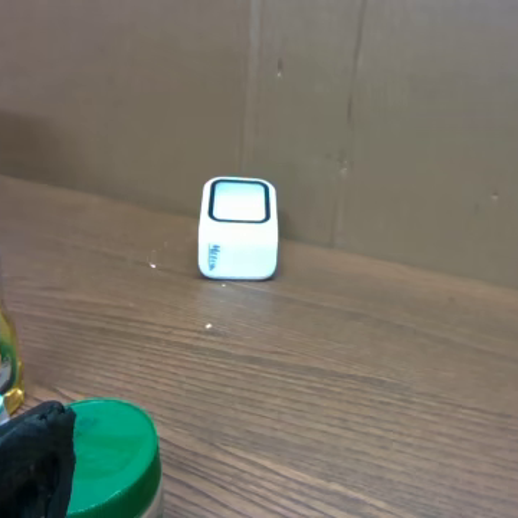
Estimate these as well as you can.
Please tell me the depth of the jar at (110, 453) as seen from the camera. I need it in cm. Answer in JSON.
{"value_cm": 20.3}

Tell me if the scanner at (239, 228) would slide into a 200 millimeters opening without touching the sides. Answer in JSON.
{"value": true}

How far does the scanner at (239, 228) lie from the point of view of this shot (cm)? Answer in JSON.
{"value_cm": 52.8}

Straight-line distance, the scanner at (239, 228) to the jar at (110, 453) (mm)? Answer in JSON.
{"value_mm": 346}

